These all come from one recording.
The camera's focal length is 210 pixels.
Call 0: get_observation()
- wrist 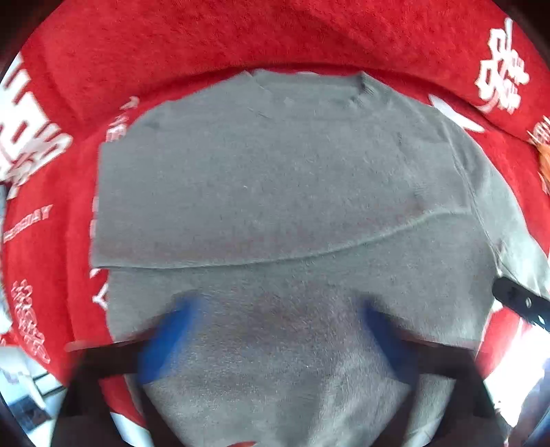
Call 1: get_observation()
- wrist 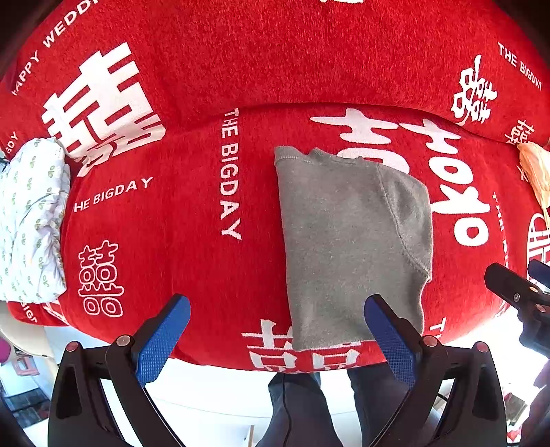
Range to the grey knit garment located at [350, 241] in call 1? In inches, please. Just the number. 10.3
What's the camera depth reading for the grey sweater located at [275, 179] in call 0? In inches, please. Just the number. 6.4
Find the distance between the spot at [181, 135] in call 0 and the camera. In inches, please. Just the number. 6.8
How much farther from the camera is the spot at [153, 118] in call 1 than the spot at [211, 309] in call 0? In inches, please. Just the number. 8.6
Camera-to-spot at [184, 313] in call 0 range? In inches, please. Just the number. 4.1
